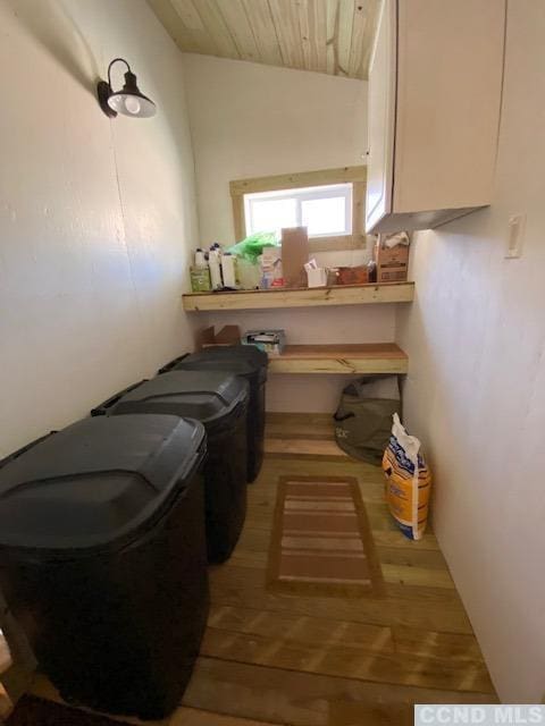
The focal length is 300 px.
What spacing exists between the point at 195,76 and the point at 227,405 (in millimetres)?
2558

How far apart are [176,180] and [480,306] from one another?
2060mm

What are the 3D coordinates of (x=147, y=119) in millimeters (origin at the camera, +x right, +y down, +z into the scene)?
(-736, -1429, 1750)

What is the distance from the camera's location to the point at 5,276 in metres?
0.94

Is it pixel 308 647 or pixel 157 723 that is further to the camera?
pixel 308 647

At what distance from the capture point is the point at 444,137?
93cm

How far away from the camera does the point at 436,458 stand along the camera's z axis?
1.39 m

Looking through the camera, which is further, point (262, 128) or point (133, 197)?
point (262, 128)

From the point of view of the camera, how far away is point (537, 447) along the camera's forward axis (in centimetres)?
75

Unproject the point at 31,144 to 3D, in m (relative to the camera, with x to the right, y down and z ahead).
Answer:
(-0.85, -0.77, 1.04)

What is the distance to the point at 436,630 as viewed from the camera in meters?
1.05

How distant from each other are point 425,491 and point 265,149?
98.0 inches

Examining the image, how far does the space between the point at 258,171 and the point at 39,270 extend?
5.97 ft

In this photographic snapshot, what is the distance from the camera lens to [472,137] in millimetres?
917

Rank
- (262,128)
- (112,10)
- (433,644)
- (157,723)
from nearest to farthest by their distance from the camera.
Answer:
(157,723)
(433,644)
(112,10)
(262,128)

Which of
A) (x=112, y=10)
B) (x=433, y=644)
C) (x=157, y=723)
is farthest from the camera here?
(x=112, y=10)

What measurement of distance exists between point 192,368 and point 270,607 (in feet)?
3.79

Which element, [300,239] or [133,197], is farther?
[300,239]

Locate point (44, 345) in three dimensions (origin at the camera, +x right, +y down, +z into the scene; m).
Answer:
(-0.82, -0.06, 1.08)

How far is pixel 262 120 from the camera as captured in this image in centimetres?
221

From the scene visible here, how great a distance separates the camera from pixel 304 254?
215 cm

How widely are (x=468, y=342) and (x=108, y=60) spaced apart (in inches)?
82.2

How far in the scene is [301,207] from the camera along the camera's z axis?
2369 mm
